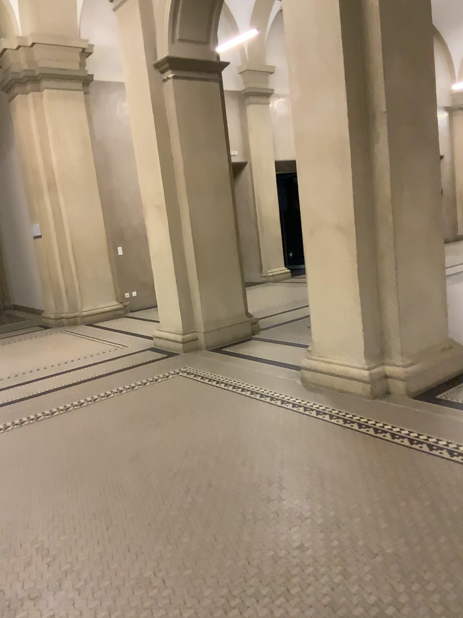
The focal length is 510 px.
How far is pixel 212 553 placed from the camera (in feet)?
7.24

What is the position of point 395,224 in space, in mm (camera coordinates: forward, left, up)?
(3836, -1240, 583)

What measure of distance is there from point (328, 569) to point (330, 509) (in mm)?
417

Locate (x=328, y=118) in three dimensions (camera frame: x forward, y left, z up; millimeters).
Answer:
(3750, -717, 1349)

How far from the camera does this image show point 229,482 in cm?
277

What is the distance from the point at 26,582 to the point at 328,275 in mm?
2841

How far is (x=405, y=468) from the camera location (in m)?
2.72

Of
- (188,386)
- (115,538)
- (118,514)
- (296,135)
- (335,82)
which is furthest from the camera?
(188,386)

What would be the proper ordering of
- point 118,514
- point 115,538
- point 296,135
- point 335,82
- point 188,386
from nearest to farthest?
point 115,538
point 118,514
point 335,82
point 296,135
point 188,386

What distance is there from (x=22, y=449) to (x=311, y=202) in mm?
2804

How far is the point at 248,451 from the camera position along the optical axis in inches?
123

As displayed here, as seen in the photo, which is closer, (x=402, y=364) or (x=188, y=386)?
(x=402, y=364)

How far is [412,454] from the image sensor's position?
2865 mm

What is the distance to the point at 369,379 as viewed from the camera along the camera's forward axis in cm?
391

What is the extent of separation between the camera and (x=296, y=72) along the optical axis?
381cm

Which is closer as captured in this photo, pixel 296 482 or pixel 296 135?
pixel 296 482

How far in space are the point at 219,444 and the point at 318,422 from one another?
69 centimetres

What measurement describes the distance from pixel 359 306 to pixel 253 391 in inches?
44.0

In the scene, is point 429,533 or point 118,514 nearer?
point 429,533

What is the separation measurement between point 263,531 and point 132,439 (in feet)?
4.73

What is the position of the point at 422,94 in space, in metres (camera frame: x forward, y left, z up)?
(3.77, -1.41, 1.53)

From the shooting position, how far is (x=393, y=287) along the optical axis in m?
3.85

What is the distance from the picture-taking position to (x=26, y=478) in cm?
313
